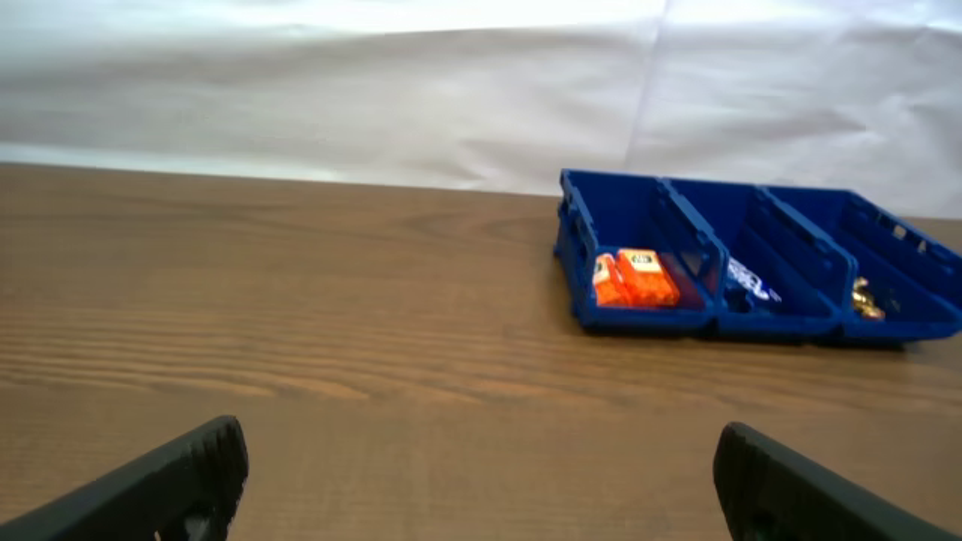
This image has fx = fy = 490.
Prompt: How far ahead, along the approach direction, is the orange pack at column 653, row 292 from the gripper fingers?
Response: 27.5 centimeters.

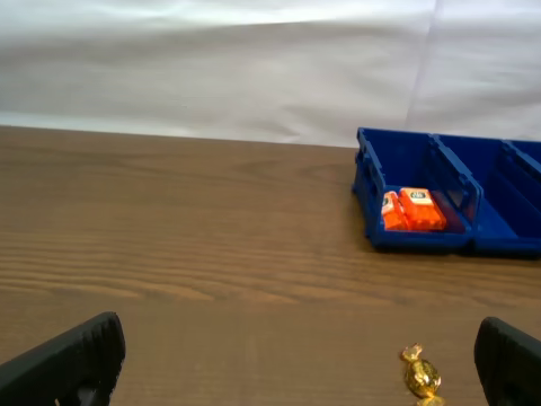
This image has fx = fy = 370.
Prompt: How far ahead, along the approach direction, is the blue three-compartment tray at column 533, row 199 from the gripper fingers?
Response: 31.7 centimeters.

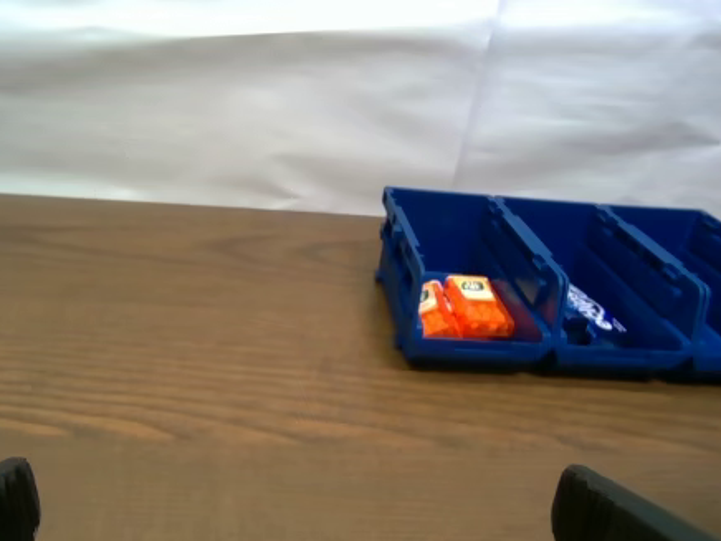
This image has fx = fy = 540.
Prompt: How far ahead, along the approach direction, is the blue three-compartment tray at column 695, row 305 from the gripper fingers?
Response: 27.2 centimeters.

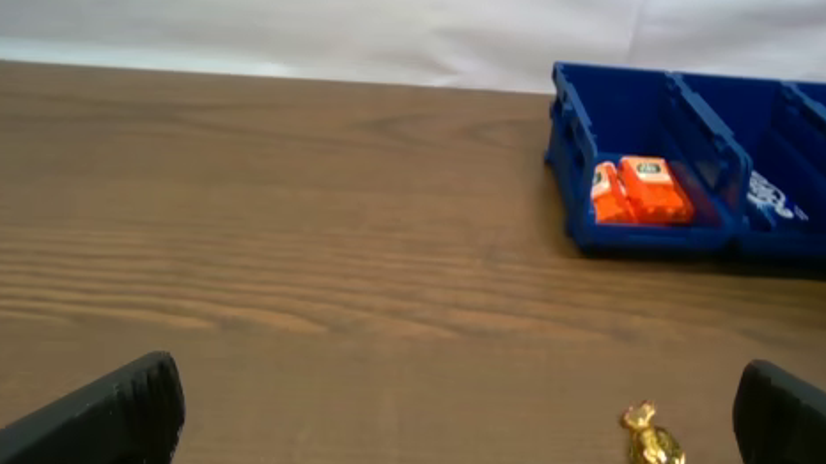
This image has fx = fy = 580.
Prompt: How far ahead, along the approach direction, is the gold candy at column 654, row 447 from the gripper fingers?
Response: 11.2 centimeters.

